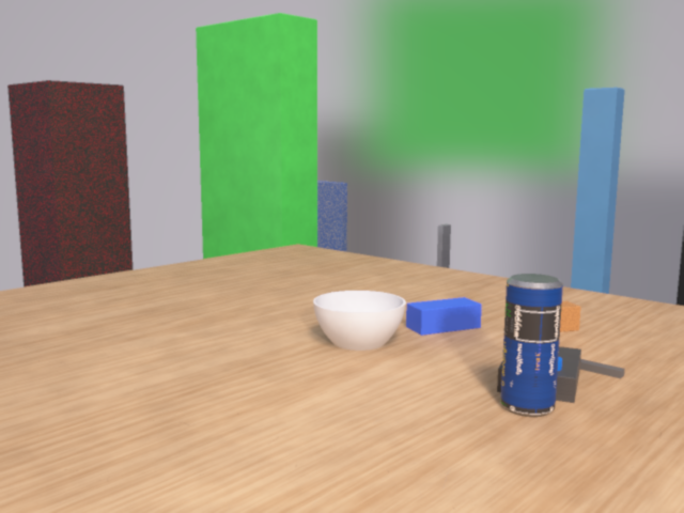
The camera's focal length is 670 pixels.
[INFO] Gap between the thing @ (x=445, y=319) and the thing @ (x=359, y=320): 34 mm
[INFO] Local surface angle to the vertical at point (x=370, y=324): 15°
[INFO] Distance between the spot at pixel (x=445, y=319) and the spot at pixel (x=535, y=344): 298 mm
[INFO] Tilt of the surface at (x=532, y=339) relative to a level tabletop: 90°
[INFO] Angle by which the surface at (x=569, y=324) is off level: 90°
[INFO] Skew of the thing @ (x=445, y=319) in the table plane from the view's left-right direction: 23°
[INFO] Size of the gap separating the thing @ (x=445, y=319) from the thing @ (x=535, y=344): 234 mm
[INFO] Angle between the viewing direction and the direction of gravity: 80°
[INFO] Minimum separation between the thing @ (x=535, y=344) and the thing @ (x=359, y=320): 185 mm
